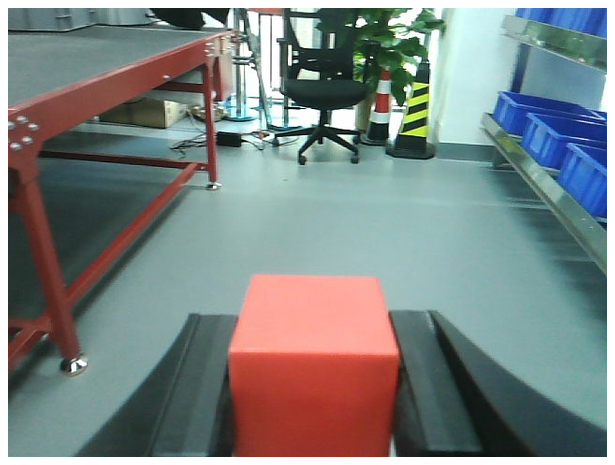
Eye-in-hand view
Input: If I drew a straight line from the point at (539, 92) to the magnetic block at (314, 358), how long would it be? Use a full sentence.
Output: The direct distance between the point at (539, 92) and the magnetic block at (314, 358) works out to 317 centimeters.
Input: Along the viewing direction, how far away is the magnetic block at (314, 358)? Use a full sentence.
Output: Looking through the camera, the magnetic block at (314, 358) is about 9 centimeters away.
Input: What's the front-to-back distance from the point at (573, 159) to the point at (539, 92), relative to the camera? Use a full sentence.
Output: The additional distance from the camera to the point at (539, 92), beyond the point at (573, 159), is 105 centimeters.
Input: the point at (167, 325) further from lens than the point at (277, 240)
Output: no
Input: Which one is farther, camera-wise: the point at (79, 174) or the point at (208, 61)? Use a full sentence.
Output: When the point at (79, 174) and the point at (208, 61) are compared by camera distance, the farther is the point at (79, 174).
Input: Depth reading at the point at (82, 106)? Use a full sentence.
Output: The point at (82, 106) has a depth from the camera of 132 centimeters.
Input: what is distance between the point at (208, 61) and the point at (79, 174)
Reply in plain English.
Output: Straight-line distance, the point at (208, 61) to the point at (79, 174): 110 centimeters.
